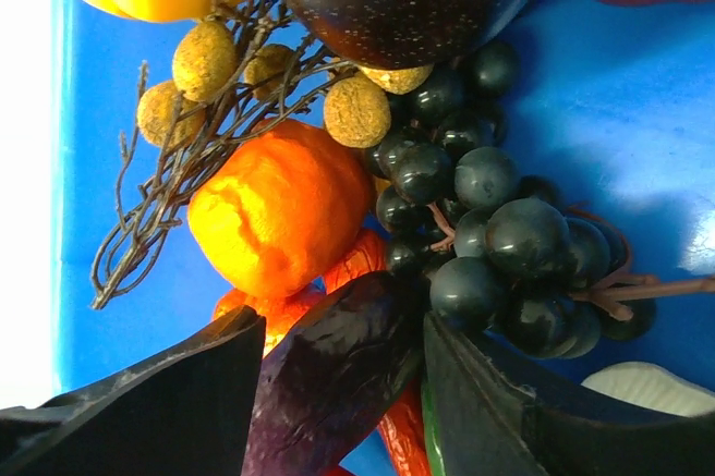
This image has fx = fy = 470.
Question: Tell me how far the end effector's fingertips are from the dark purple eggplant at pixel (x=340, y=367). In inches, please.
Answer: Around 1.0 inches, I'd say.

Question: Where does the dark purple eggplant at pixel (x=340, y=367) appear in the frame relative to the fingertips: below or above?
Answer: The dark purple eggplant at pixel (x=340, y=367) appears below the fingertips in the frame.

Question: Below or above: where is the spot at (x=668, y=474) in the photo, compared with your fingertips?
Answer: In the photo, the spot at (x=668, y=474) is below the fingertips.

